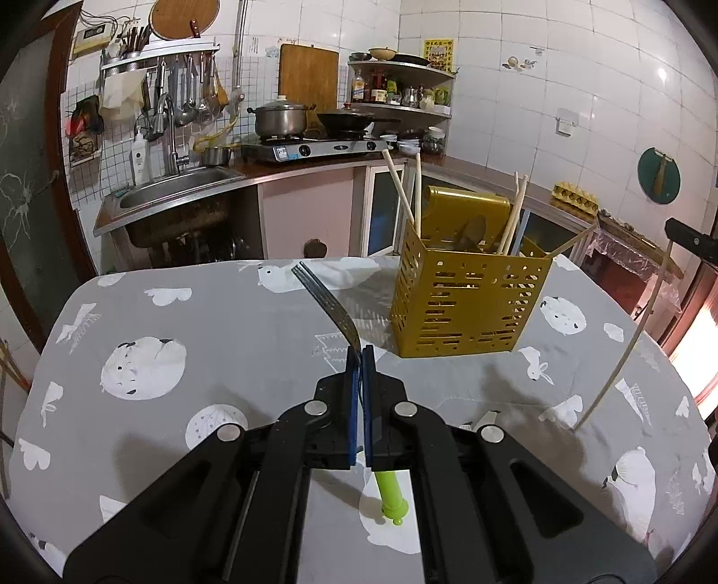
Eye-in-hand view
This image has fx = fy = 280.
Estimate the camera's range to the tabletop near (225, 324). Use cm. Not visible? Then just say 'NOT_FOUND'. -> About 30.6 cm.
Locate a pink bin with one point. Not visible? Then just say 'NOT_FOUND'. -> NOT_FOUND
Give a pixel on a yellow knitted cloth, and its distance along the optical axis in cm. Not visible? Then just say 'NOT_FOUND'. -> NOT_FOUND
